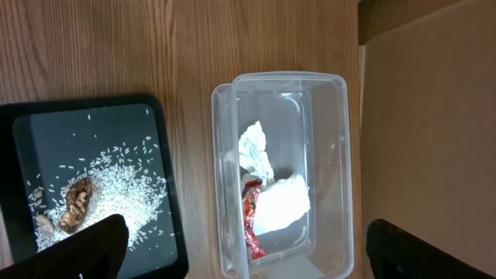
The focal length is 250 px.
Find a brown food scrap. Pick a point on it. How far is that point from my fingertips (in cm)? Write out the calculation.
Where the fingertips would meet: at (247, 229), depth ≈ 9.5 cm
Brown food scrap: at (80, 192), depth ≈ 32.0 cm
Ahead = object depth - fingertip depth = 32.0 - 9.5 = 22.5 cm
Right of the fingertips ≈ -21.6 cm
Down from the fingertips ≈ 3.3 cm
Distance = √(ahead² + right² + down²) = √(22.5² + (-21.6)² + 3.3²) = 31.4 cm
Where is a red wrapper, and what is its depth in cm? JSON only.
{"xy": [253, 185], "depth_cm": 37.9}
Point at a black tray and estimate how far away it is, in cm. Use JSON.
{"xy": [19, 169], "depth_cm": 30.7}
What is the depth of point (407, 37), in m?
0.487
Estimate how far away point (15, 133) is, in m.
0.305
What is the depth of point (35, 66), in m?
0.313
